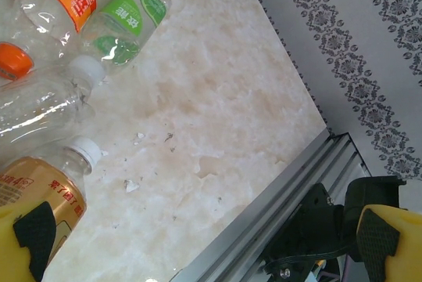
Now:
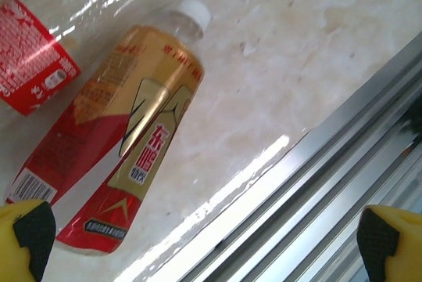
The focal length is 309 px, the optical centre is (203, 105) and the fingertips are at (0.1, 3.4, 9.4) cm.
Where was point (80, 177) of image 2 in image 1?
out of view
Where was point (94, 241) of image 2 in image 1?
out of view
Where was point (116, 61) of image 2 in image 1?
out of view
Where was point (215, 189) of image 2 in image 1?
out of view
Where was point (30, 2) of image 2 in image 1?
out of view
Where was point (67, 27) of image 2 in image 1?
out of view
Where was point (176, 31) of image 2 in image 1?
[65, 165]
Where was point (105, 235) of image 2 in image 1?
out of view
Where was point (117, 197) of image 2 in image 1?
out of view
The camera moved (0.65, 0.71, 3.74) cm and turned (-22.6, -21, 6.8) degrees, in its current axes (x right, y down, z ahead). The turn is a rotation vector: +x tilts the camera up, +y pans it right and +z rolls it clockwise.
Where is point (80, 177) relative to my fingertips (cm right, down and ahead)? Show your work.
Same point in image 1: out of view, so can't triangulate
Estimated depth ≈ 16.7 cm
Right of the camera = (x − centre x) × depth ÷ focal length = (80 − 203) × 16.7 ÷ 309 = -6.6 cm
Down from the camera = (y − centre y) × depth ÷ focal length = (177 − 105) × 16.7 ÷ 309 = 3.9 cm
Offset = (right, down, depth) − fingertips = (-6.6, 3.9, 16.7) − (0.1, 3.4, 9.4) = (-6.7, 0.5, 7.3) cm
Between the fingers? no
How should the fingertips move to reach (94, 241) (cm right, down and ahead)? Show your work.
Same point in image 1: out of view, so can't triangulate
Estimated depth ≈ 17.0 cm
Right of the camera ≈ -6.1 cm
Down from the camera ≈ 7.6 cm
Offset = (right, down, depth) − fingertips = (-6.1, 7.6, 17.0) − (0.1, 3.4, 9.4) = (-6.2, 4.2, 7.6) cm
Between the fingers? no
